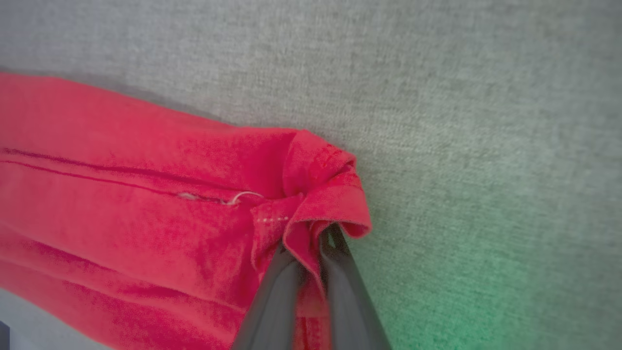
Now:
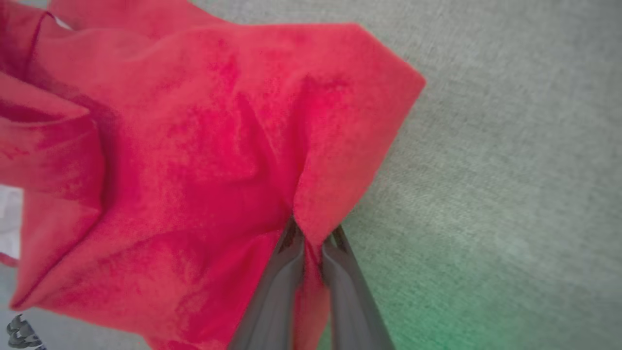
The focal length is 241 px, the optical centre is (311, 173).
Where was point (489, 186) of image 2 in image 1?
[257, 80]
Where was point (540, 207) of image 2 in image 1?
[304, 82]
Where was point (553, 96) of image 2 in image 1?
out of view
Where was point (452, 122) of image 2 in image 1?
[215, 27]
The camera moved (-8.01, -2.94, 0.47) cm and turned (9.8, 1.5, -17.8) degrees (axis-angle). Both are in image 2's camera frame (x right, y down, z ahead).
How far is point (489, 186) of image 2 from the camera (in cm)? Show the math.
Same point in image 1: (257, 80)
Lens distortion: small
Corrected for the turn = (257, 80) rotated by (-9.8, -1.5, 17.8) degrees = (277, 112)
Disparity in x = 277 - 489 = -212 px
Pixels from centre = 277 - 311 = -34 px
Depth = (focal length · move right - pixels from centre · move ahead) / disparity = (241 · (-8.01) - (-34) · 0.47) / (-212) = (-1930.41 - (-15.98)) / (-212) = -1914.43 / (-212) = 9.0 cm
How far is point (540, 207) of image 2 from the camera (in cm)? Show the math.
Same point in image 1: (304, 82)
Lens distortion: small
Corrected for the turn = (304, 82) rotated by (-9.8, -1.5, 17.8) degrees = (319, 127)
Disparity in x = 319 - 540 = -221 px
Pixels from centre = 319 - 311 = 8 px
Depth = (focal length · move right - pixels from centre · move ahead) / disparity = (241 · (-8.01) - 8 · 0.47) / (-221) = (-1930.41 - 3.76) / (-221) = -1934.17 / (-221) = 8.8 cm
